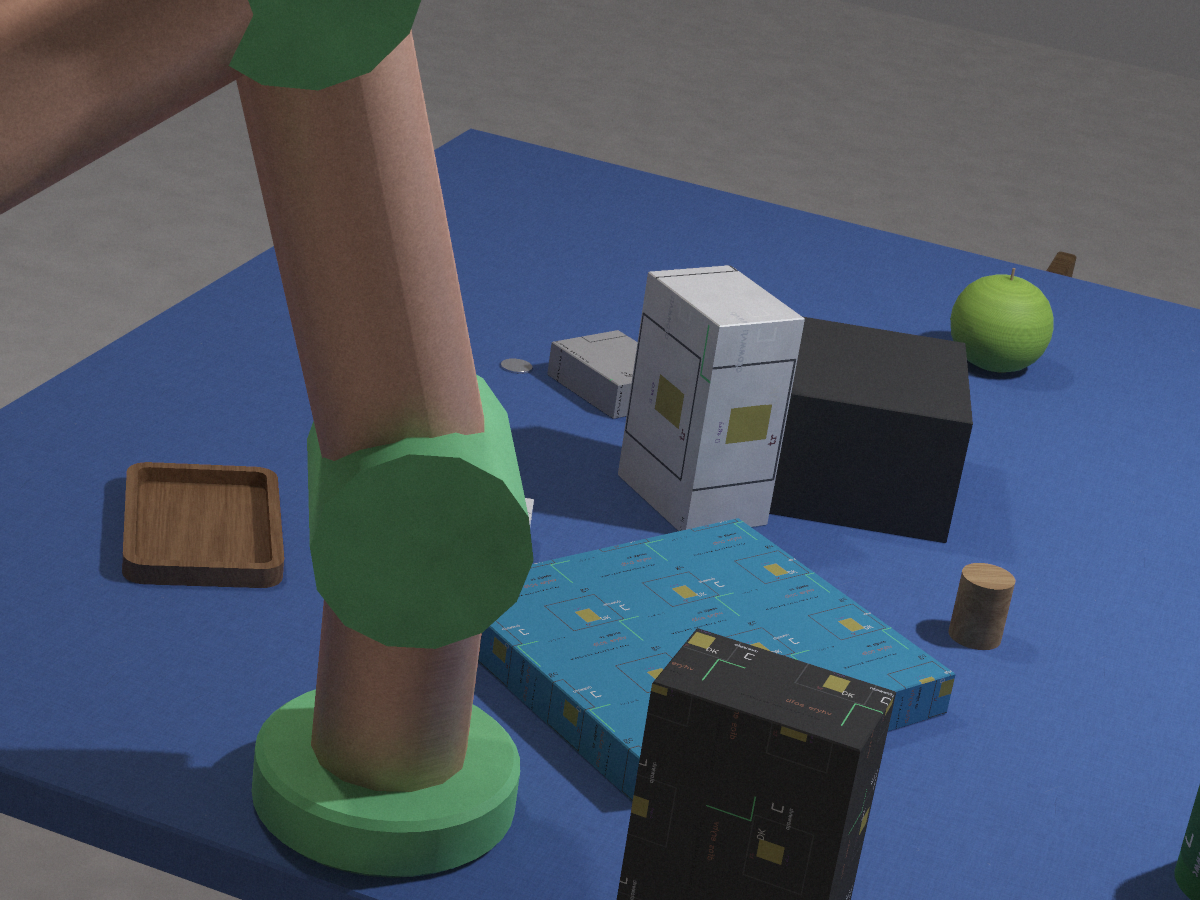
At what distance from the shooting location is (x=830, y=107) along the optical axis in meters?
5.040

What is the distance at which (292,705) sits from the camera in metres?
1.231

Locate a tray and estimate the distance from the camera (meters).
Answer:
[202, 526], 1.464 meters

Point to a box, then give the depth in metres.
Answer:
(709, 396), 1.499 metres

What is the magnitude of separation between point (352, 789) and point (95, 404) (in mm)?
540

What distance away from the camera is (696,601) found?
4.611ft

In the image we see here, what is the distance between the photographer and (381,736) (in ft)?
3.790

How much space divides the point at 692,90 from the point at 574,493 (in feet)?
11.618

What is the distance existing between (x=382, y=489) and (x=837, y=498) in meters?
0.575

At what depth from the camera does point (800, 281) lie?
2.015 m

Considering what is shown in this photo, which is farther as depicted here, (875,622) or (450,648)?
(875,622)

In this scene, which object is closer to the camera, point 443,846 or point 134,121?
point 134,121

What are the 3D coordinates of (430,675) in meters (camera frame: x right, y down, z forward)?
(-0.085, 0.114, 1.145)

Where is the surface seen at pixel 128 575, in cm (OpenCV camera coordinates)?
(-29.0, 7.7, 139.5)

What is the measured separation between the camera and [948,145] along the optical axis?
489.7cm

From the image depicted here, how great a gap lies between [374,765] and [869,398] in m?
0.536

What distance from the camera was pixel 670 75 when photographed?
5103 mm

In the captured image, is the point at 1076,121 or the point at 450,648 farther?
the point at 1076,121

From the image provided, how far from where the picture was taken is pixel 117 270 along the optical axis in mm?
3674
